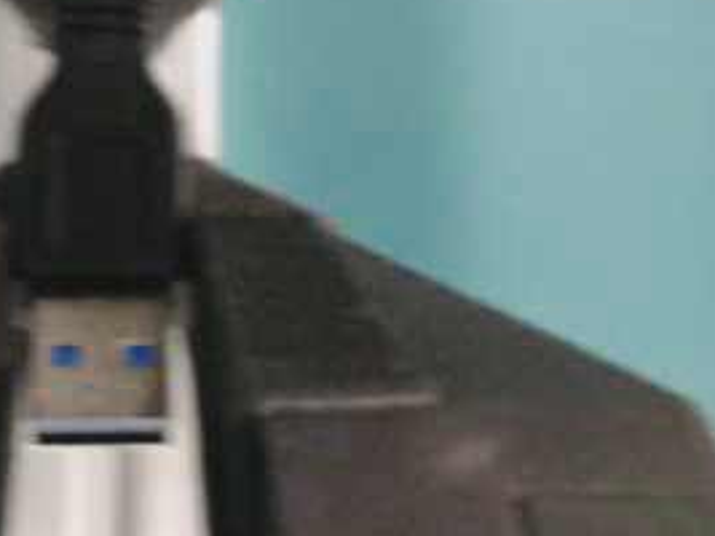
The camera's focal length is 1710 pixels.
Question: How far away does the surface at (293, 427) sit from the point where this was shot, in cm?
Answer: Roughly 8.6cm

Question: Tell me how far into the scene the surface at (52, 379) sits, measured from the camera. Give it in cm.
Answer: Roughly 14.1cm

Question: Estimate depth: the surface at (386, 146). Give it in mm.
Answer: Roughly 259mm

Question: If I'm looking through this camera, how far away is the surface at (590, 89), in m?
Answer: Roughly 0.264m

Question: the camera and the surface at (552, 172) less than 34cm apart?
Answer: Yes

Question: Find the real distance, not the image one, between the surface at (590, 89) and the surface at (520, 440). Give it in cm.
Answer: Roughly 18.4cm

